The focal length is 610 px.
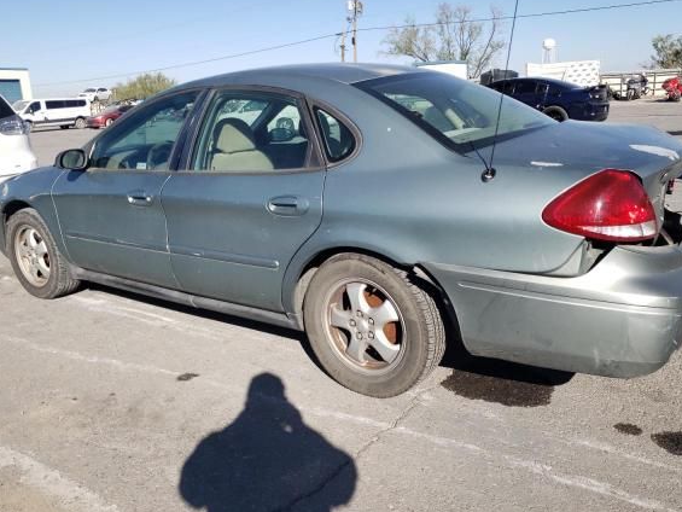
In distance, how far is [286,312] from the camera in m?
3.28

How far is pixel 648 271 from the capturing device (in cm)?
237

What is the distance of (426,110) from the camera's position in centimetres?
305

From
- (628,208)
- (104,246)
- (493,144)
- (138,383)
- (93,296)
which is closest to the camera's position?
(628,208)

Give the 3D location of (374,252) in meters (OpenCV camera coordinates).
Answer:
(0.16, -0.01, 2.86)

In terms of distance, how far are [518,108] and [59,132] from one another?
3807cm

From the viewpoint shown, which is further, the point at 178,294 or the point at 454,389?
the point at 178,294

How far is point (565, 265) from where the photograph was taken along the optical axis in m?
2.37

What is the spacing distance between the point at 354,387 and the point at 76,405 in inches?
56.8

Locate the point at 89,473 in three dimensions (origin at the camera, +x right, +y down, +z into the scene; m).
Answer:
(-1.06, 0.92, 2.59)

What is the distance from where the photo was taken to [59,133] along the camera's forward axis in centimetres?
3480

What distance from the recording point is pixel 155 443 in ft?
9.17

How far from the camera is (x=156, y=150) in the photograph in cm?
381

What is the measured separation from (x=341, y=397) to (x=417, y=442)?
540 mm

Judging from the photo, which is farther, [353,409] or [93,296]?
[93,296]

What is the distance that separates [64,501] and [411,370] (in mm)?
1557

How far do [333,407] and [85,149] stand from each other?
8.35 feet

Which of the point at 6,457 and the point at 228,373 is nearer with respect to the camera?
the point at 6,457

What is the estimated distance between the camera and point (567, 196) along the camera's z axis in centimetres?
236

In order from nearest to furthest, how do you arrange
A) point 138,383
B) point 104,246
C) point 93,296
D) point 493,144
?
point 493,144 → point 138,383 → point 104,246 → point 93,296

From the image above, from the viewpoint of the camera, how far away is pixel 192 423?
294 centimetres

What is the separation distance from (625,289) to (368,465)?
1.23 meters

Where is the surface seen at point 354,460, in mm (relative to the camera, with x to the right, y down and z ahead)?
(56, 857, 2578)
